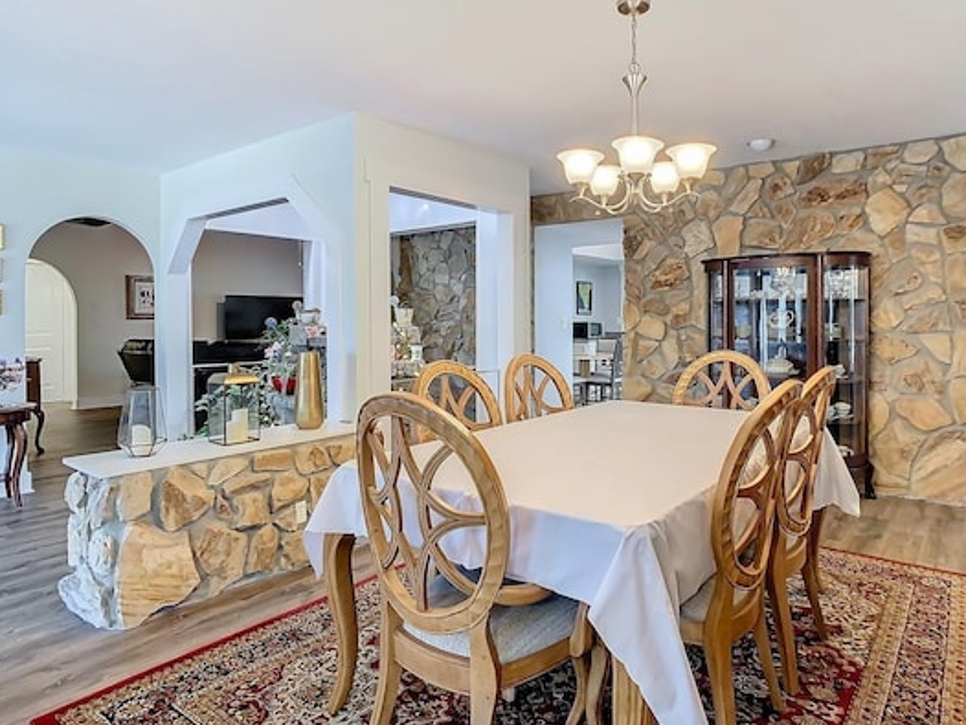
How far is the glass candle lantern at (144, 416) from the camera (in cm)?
284.0
